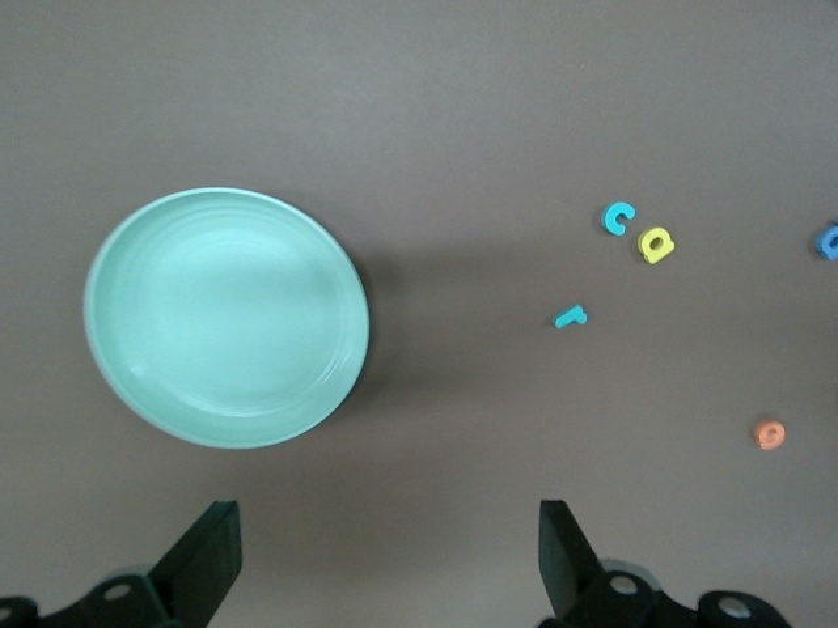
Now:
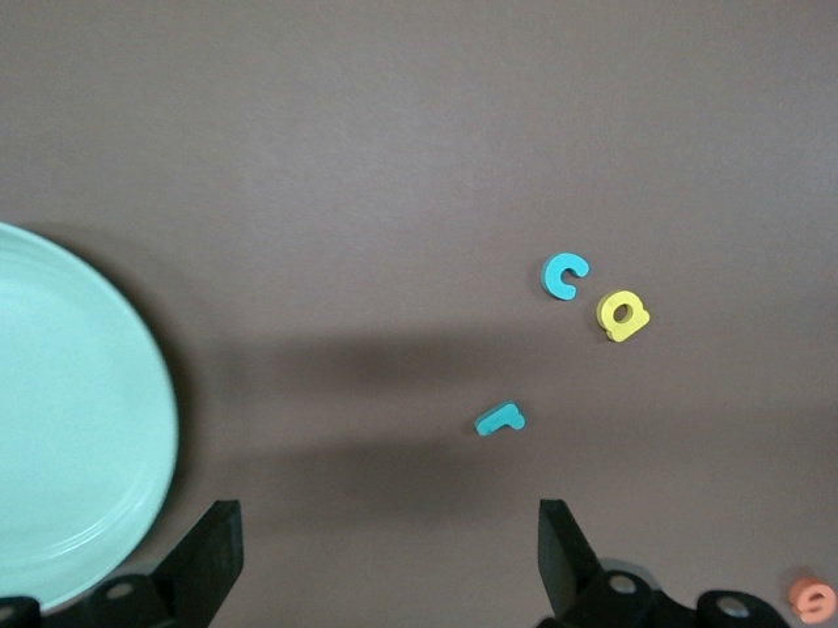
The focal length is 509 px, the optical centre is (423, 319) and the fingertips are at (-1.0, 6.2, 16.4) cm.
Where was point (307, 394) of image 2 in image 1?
[442, 295]
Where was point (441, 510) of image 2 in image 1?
[529, 378]
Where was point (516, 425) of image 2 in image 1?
[581, 321]
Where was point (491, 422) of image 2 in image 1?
[564, 319]
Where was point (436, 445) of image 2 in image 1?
[527, 333]
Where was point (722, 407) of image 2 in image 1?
[721, 309]
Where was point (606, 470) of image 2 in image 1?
[639, 352]
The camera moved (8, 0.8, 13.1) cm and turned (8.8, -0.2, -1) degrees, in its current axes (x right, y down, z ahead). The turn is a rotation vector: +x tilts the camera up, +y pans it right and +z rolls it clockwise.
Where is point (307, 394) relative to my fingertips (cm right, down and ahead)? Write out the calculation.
Same point in image 1: (442, 295)
Lens distortion: small
Corrected for the turn = (442, 295) rotated by (-8.8, 0.2, 1) degrees = (444, 374)
Shift in x = 444 - 307 = 137 px
Pixels from centre = 444 - 423 = 21 px
Depth = (focal length * move right - pixels from centre * move ahead) / shift = (509 * 8 - 21 * 13.1) / 137 = (4072 - 275.1) / 137 = 3796.9 / 137 = 27.7 cm
Right of the camera = (x - centre x) * depth / focal length = (307 - 423) * 27.7 / 509 = -6.3 cm
Down from the camera = (y - centre y) * depth / focal length = (394 - 319) * 27.7 / 509 = 4.1 cm
Offset = (right, down, depth) - fingertips = (-6.3, 4.1, 27.7) - (-1.0, 6.2, 16.4) = (-5.3, -2.1, 11.3) cm
If I closed now, would that point be between the fingertips? no
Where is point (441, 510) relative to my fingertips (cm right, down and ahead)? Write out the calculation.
Same point in image 1: (529, 378)
Lens distortion: small
Corrected for the turn = (529, 378) rotated by (-8.8, 0.2, 1) degrees = (532, 461)
Shift in x = 532 - 441 = 91 px
Pixels from centre = 532 - 423 = 109 px
Depth = (focal length * move right - pixels from centre * move ahead) / shift = (509 * 8 - 109 * 13.1) / 91 = (4072 - 1427.9) / 91 = 2644.1 / 91 = 29.1 cm
Right of the camera = (x - centre x) * depth / focal length = (441 - 423) * 29.1 / 509 = 1.0 cm
Down from the camera = (y - centre y) * depth / focal length = (510 - 319) * 29.1 / 509 = 10.9 cm
Offset = (right, down, depth) - fingertips = (1.0, 10.9, 29.1) - (-1.0, 6.2, 16.4) = (2.0, 4.7, 12.7) cm
If I closed now, would that point be between the fingertips? no
